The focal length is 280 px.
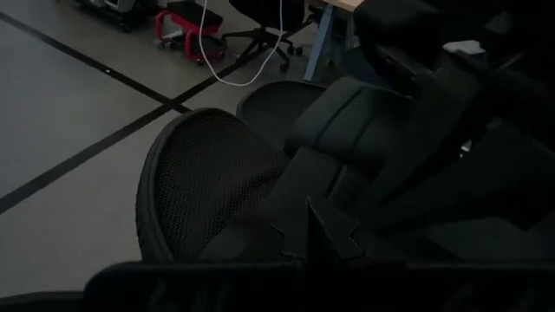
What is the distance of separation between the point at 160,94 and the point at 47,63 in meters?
0.721

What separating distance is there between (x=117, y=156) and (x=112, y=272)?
153.2 cm

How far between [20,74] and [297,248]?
2181mm

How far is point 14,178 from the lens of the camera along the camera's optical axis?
1187mm

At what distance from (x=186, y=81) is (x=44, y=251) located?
118.0cm

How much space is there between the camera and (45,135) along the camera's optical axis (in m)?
1.352

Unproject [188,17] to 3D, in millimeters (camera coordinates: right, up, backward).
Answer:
(-610, 946, -1874)

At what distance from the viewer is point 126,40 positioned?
198.3 cm

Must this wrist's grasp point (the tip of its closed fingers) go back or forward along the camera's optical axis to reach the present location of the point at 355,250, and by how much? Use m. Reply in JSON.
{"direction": "back", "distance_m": 0.047}

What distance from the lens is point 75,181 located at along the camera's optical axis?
123.2 centimetres

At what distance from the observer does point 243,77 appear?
193.6 centimetres

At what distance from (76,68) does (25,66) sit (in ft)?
0.842

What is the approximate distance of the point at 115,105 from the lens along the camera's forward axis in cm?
157.3

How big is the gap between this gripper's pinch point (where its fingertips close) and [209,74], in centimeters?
195.5

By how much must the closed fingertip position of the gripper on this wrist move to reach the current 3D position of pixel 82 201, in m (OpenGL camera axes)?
(-0.844, -0.164, -1.070)

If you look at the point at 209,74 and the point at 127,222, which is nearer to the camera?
the point at 127,222

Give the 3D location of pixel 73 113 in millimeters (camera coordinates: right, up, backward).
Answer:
(-1096, 241, -1477)

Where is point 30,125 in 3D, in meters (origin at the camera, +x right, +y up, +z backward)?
(-1.231, 0.165, -1.375)

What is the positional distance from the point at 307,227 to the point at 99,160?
1516 mm

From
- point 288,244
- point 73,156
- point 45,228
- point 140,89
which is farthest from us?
point 140,89

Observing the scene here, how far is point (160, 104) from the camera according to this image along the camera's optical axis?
1.641 meters

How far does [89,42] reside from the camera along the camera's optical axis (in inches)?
74.26

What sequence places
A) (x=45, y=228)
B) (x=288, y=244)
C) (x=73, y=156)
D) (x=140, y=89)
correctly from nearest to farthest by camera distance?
(x=288, y=244), (x=45, y=228), (x=73, y=156), (x=140, y=89)

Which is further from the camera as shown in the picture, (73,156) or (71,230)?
(73,156)

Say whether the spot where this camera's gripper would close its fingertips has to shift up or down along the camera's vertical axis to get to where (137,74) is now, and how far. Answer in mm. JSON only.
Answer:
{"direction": "up", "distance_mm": 555}

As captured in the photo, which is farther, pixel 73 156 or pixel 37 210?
pixel 73 156

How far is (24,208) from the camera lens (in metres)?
1.117
